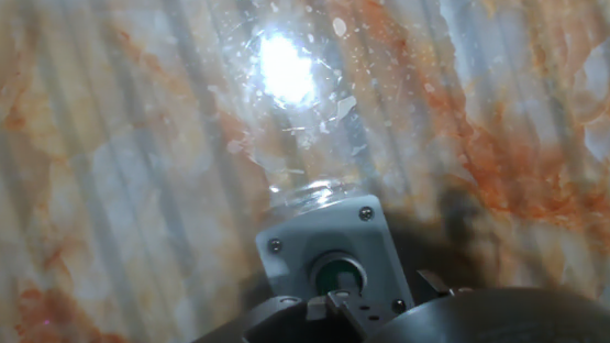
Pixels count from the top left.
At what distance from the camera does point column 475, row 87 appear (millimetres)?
336 millimetres.
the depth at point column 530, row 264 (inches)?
13.6 inches.
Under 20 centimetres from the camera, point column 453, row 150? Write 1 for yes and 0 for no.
0
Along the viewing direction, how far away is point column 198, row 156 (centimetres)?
33.1 centimetres.
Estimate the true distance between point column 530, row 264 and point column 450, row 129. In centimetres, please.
10.9 centimetres.
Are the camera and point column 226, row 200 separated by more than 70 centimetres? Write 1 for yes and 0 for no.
0
